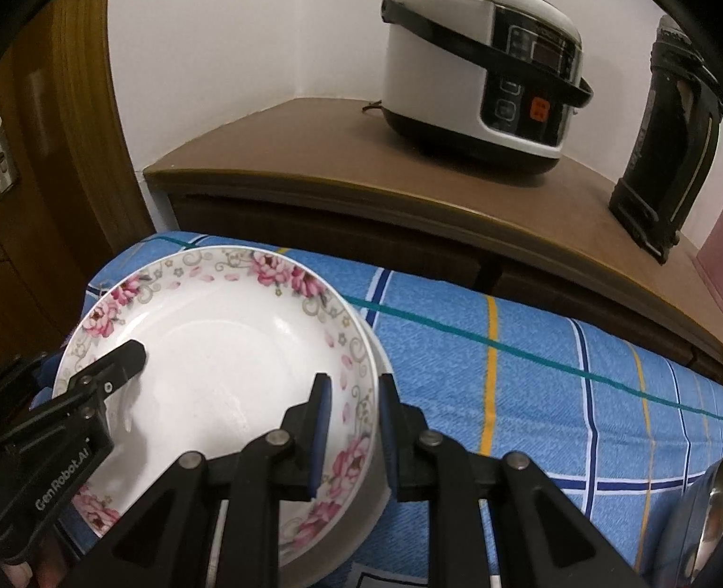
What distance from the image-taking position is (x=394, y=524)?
0.316ft

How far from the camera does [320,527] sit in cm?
7.0

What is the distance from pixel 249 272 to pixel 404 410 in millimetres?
118

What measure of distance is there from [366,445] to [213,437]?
0.249 feet

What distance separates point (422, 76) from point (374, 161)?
9.2 centimetres

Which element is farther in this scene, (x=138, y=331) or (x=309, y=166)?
(x=309, y=166)

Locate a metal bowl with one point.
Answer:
(704, 521)

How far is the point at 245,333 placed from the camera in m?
0.149

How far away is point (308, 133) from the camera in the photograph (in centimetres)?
29.0

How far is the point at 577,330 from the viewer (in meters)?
0.175

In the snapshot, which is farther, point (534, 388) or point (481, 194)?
point (481, 194)

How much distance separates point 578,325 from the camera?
18.0 centimetres

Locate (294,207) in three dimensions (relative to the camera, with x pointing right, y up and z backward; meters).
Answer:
(-0.056, 0.074, -0.234)

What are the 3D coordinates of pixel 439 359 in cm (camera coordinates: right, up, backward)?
(4.4, -3.7, -15.6)

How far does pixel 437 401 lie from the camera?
0.456 feet

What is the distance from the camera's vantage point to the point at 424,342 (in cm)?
16.3

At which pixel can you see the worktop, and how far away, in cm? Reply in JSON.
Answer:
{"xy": [548, 389], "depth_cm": 14.4}

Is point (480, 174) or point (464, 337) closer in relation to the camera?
point (464, 337)

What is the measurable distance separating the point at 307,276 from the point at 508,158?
0.675 ft
